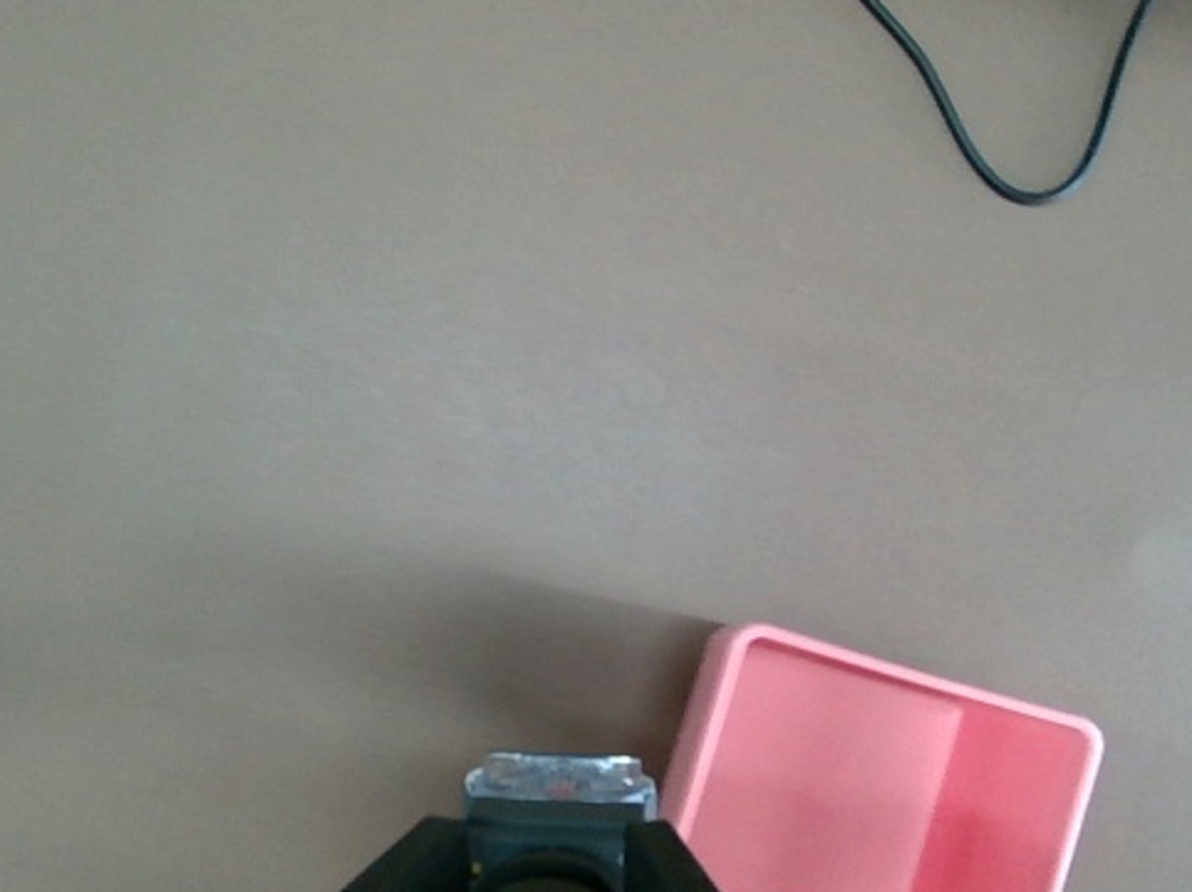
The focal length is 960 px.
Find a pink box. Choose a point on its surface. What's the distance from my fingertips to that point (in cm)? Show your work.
Where the fingertips would meet: at (552, 868), depth: about 16.4 cm
Pink box: at (866, 794), depth: about 33.0 cm
Ahead = object depth - fingertip depth = 33.0 - 16.4 = 16.6 cm
Right of the fingertips: about 9.7 cm
Down from the fingertips: about 3.5 cm
Total distance = sqrt(ahead^2 + right^2 + down^2) = sqrt(16.6^2 + 9.7^2 + 3.5^2) = 19.5 cm
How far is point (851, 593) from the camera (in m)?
0.33
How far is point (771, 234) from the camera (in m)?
0.33
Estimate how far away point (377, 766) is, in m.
0.32
